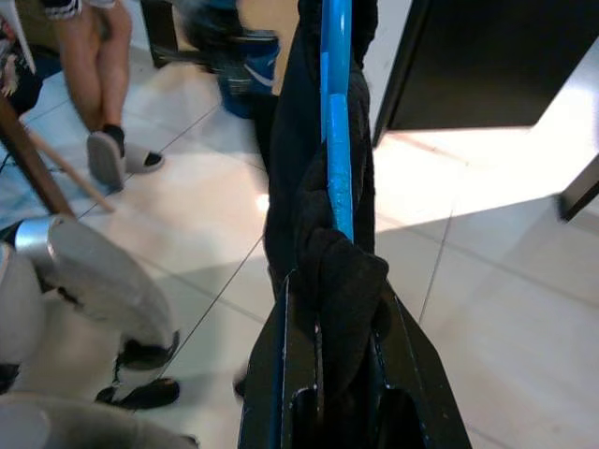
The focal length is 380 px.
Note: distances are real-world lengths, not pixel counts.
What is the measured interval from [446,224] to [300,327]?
124.3cm

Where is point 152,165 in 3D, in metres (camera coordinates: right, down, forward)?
(-0.487, -0.169, 1.249)

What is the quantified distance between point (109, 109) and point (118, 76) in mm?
107

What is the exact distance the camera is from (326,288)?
7.5 cm

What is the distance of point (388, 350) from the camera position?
66 mm

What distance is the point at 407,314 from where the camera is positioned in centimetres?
7.5

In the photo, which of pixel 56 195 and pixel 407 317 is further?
pixel 56 195

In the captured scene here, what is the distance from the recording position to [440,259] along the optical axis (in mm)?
1127

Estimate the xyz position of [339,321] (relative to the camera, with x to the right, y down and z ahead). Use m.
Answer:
(0.007, 0.020, 0.071)

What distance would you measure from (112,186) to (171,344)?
769 millimetres

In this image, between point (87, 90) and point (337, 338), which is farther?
point (87, 90)

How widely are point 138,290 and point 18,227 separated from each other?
0.162m

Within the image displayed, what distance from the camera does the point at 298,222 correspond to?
0.104 metres

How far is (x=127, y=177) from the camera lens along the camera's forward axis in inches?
47.78

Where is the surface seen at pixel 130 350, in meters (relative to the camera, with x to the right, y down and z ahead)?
(-0.275, 0.219, 0.613)

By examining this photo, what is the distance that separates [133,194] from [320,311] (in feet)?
4.005

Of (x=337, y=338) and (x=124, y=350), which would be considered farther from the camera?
(x=124, y=350)

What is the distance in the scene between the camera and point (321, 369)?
0.065 m

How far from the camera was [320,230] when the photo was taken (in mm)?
85

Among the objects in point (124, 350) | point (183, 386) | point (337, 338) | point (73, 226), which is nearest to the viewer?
point (337, 338)

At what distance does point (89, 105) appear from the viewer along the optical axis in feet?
3.755

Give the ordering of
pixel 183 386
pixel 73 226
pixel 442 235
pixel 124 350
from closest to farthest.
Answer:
pixel 73 226
pixel 124 350
pixel 183 386
pixel 442 235
